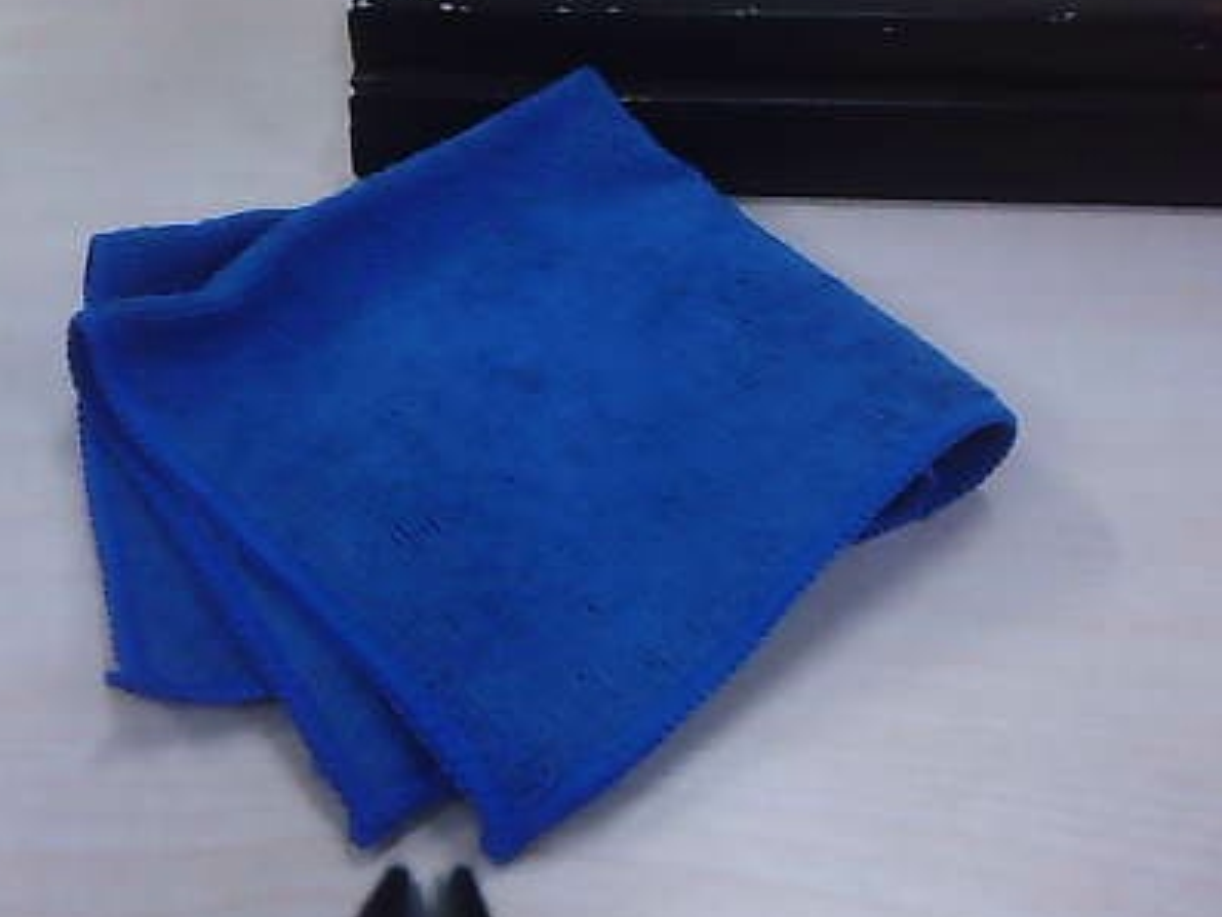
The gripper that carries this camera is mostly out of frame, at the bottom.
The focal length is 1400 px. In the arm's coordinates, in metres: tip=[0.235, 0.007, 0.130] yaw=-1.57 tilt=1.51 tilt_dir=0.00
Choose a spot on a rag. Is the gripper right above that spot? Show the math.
Rag: pixel (497, 453)
Going straight down, the gripper lands: below the picture
Offset right in the picture ≈ -0.007 m
Offset up in the picture ≈ 0.156 m
Picture right, in the arm's axes = (cos(yaw), sin(yaw)) = (cos(-1.57), sin(-1.57)) = (0.001, -1.000)
Picture up, in the arm's axes = (-sin(yaw), cos(yaw)) = (1.000, 0.001)
Move = offset right * picture right + offset up * picture up = -0.007 * (0.001, -1.000) + 0.156 * (1.000, 0.001) = (0.156, 0.007) m
Goal = tip + move = (0.235, 0.007) + (0.156, 0.007) = (0.391, 0.014) m
Length of the move = sqrt(0.156^2 + 0.007^2) = 0.156 m
Lined up (within 0.02 m)? 0.156 >= 0.02, so no
